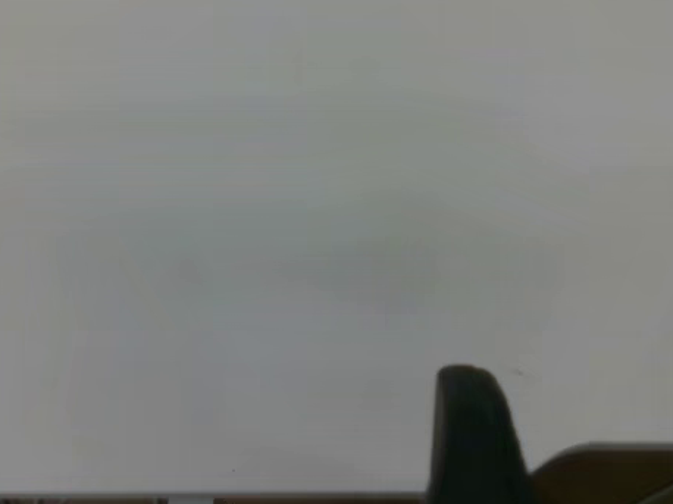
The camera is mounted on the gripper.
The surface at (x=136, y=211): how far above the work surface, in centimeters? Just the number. 0.0
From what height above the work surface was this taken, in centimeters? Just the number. 47.9
